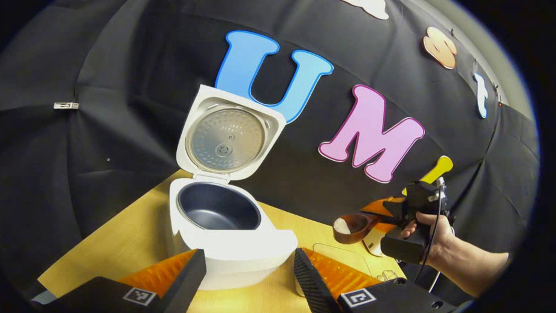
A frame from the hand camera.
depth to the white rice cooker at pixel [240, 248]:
25.8 cm
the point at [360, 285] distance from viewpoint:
7.8 cm
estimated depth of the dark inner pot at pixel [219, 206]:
50.4 cm
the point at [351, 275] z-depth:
9.1 cm
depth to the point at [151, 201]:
48.2 cm
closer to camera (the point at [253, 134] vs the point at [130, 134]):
The point at [253, 134]
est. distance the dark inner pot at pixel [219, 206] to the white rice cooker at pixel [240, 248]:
26.9 cm
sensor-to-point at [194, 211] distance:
46.1 cm
